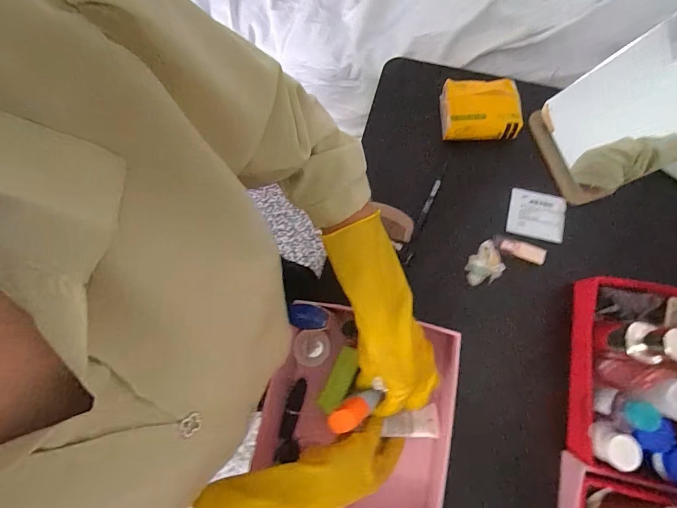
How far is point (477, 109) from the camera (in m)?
0.597
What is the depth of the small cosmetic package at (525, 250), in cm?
56.5
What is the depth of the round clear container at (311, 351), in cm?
51.3
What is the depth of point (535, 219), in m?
0.586
